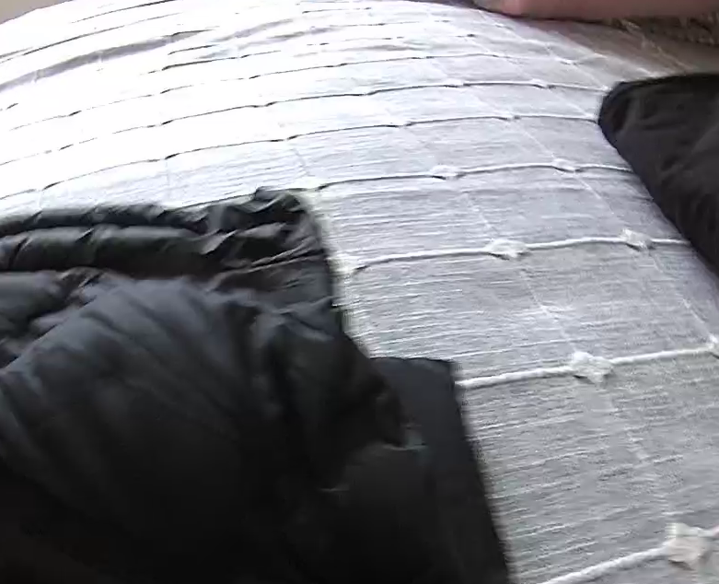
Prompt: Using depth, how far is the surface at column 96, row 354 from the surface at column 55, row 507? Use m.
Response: 0.030m

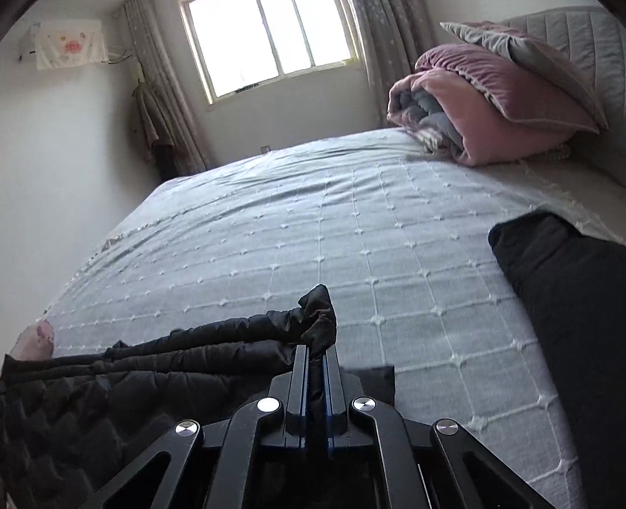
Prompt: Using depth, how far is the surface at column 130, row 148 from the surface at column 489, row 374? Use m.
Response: 2.731m

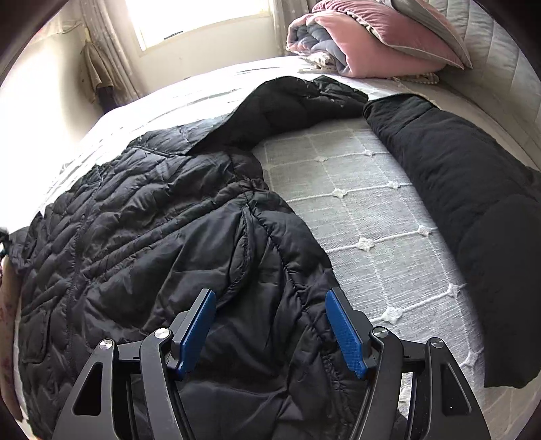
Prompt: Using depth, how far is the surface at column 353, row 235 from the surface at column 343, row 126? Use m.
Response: 0.234m

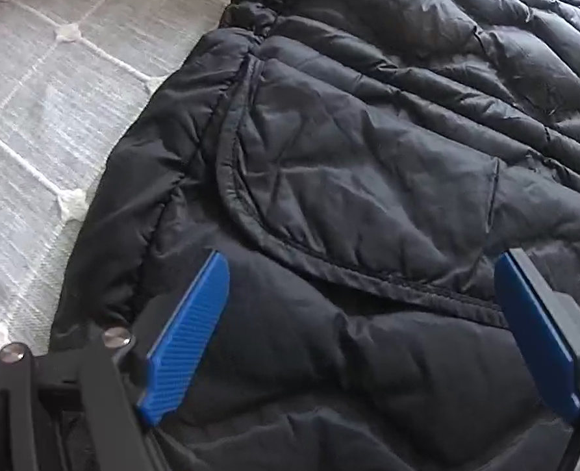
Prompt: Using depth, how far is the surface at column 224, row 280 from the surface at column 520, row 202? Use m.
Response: 0.123m

